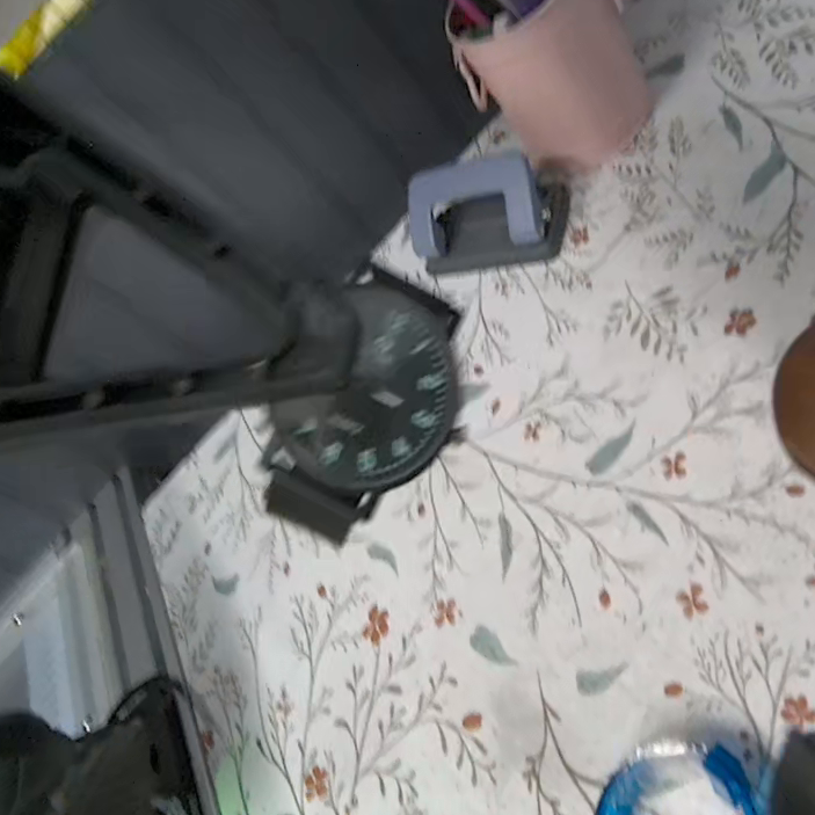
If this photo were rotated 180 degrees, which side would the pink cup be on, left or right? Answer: left
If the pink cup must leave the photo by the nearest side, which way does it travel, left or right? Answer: right
